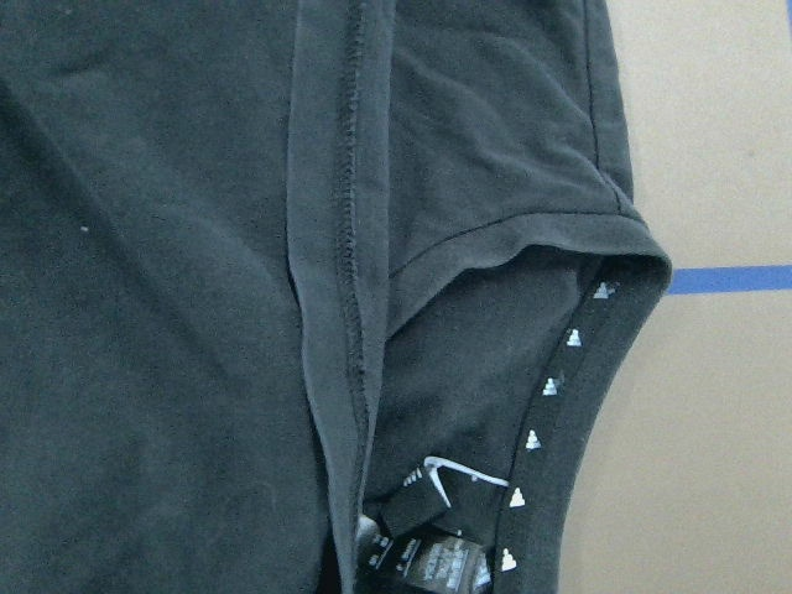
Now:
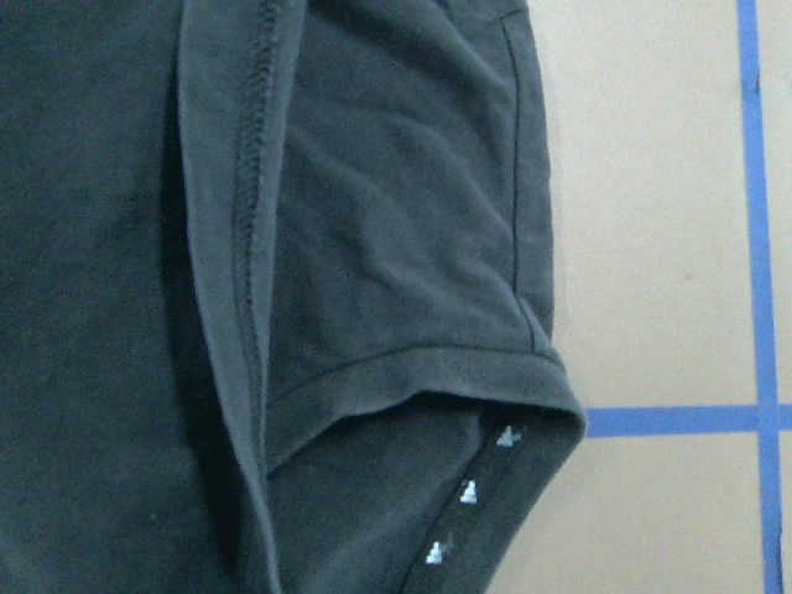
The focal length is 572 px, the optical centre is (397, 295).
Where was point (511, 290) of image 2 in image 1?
[595, 166]
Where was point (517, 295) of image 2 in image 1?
[600, 170]
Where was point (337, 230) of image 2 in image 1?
[445, 127]
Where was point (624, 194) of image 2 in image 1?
[685, 86]
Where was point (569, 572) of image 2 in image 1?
[667, 408]
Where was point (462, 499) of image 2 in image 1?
[568, 343]
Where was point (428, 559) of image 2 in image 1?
[545, 392]
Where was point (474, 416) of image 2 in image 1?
[573, 274]
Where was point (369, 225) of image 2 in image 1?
[470, 121]
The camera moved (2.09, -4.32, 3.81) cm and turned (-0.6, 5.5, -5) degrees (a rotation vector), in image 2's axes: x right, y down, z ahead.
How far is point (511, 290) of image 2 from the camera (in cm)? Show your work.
In image 1: (595, 166)
Lens distortion: small
Without the rotation = (595, 166) rotated by (0.6, -5.5, 5) degrees = (546, 178)
Parallax in y = 178 - 290 = -112 px
Pixels from centre = 178 - 295 = -117 px
Depth = (focal length * move down - pixels from centre * move ahead) / parallax = (572 * (-4.32) - (-117) * 3.81) / (-112) = (-2471.04 - (-445.77)) / (-112) = -2025.27 / (-112) = 18.1 cm
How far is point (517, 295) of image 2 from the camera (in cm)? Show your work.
In image 1: (600, 170)
Lens distortion: small
Without the rotation = (600, 170) rotated by (0.6, -5.5, 5) degrees = (550, 183)
Parallax in y = 183 - 295 = -112 px
Pixels from centre = 183 - 295 = -112 px
Depth = (focal length * move down - pixels from centre * move ahead) / parallax = (572 * (-4.32) - (-112) * 3.81) / (-112) = (-2471.04 - (-426.72)) / (-112) = -2044.32 / (-112) = 18.3 cm
